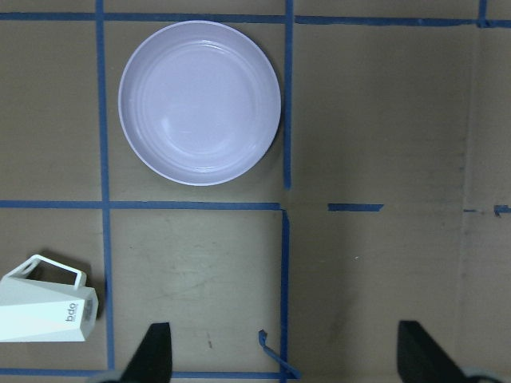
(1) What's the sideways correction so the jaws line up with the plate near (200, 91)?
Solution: Maybe 8.6 cm to the left.
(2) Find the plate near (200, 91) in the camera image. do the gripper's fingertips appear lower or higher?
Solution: The gripper's fingertips are lower in the camera image.
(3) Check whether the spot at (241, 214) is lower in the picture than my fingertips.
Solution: No.
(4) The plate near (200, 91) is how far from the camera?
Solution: The camera is 47.3 cm from the plate near (200, 91).
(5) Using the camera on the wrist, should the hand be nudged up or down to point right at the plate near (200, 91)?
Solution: Move the hand up.
